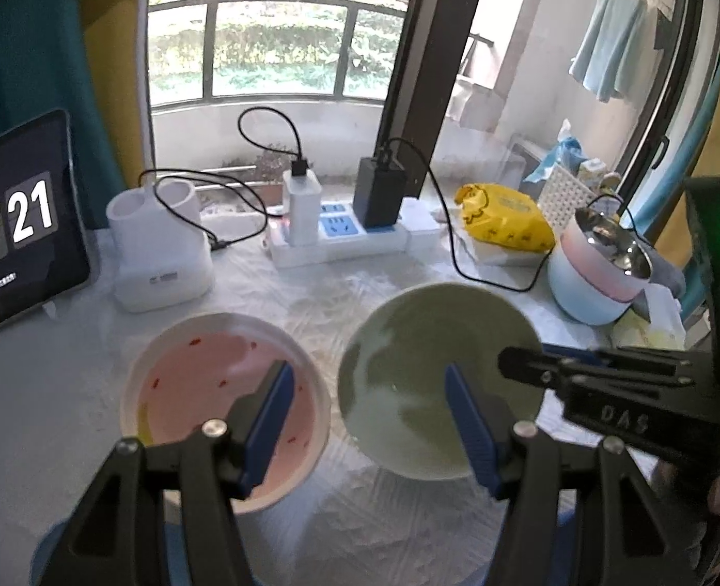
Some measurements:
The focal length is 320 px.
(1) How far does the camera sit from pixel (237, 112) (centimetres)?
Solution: 141.1 cm.
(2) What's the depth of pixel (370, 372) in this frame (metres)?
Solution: 0.180 m.
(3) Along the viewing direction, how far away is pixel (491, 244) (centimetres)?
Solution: 35.1 cm.
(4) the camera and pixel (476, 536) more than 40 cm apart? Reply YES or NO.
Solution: NO.
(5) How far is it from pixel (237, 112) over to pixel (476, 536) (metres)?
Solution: 1.842 m.
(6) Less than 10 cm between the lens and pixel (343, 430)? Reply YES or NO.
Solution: NO.
